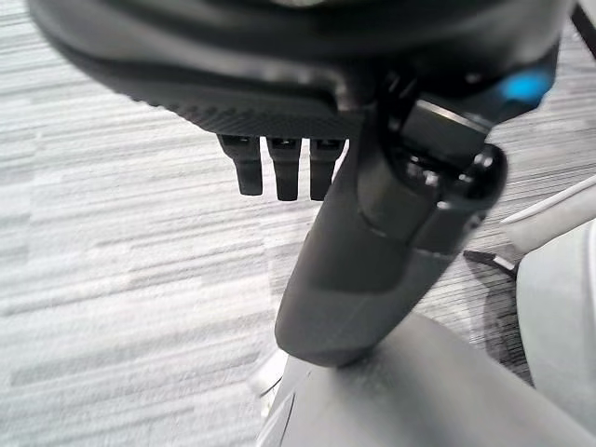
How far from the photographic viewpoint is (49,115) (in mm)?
638

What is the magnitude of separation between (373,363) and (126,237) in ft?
2.012

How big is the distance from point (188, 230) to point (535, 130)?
91.6cm

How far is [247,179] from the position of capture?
0.468 ft

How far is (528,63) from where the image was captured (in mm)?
47

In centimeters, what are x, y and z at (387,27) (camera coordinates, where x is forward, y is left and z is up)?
(4.2, -1.1, 3.1)

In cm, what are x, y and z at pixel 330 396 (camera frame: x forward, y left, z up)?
(11.2, -0.7, -6.4)

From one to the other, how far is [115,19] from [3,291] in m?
0.744

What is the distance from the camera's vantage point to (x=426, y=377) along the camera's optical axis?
96 millimetres

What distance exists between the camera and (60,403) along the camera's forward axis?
0.479 meters

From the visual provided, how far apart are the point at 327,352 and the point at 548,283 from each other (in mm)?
435

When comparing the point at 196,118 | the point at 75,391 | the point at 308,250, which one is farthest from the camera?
the point at 75,391

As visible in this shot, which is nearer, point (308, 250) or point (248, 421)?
point (308, 250)

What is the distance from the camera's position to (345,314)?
0.084 meters

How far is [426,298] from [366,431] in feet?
1.863

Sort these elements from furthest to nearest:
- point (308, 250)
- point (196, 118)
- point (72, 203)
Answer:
point (72, 203) > point (308, 250) > point (196, 118)

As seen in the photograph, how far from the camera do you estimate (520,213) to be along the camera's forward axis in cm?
45.8

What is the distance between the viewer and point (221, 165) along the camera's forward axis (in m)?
0.646

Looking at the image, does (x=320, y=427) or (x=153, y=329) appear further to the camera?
(x=153, y=329)

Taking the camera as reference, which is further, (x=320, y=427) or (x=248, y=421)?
(x=248, y=421)

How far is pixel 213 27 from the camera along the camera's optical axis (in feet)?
0.139

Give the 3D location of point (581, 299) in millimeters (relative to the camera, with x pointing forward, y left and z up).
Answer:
(342, -330, -79)

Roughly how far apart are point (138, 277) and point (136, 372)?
0.556ft
